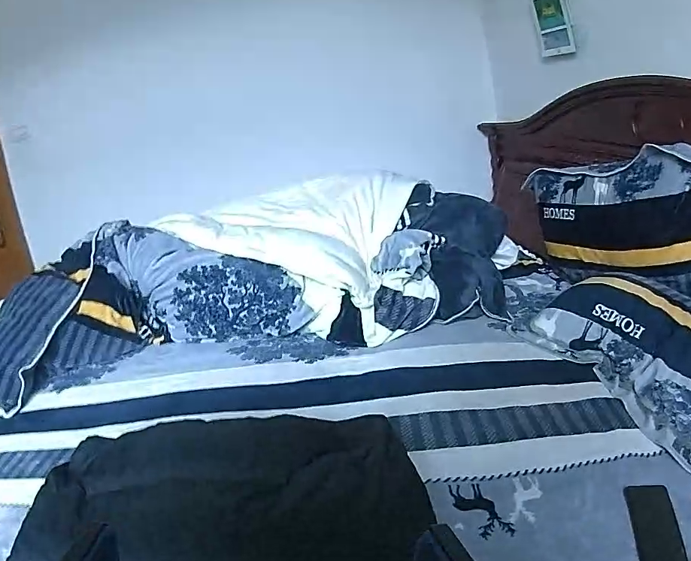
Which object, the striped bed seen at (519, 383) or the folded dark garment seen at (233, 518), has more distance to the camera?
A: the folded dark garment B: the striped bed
B
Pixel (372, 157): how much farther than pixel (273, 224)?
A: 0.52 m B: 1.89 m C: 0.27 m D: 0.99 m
D
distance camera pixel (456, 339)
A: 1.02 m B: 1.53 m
A
